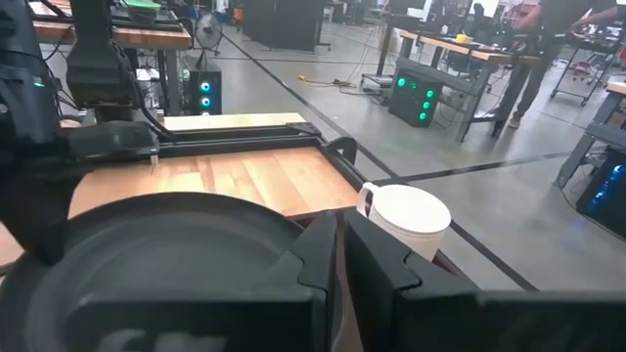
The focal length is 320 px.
Question: To close up the packing gap between the gripper and the mug, which direction should the mug be pushed, as seen from the camera, right or left?
a. right
b. left
Answer: b

Question: Going to the mug and then back again, does the gripper move leftward first, in the camera's view?
a. yes
b. no
Answer: b

Question: If an object sitting exactly at the photo's centre swapped places with the plate located at <147, 255>, which way would that object move, left or right?
a. right
b. left
Answer: b

Question: Rotating the image by a half turn, which half holds the plate located at <147, 255>, right or left?
a. right
b. left
Answer: a

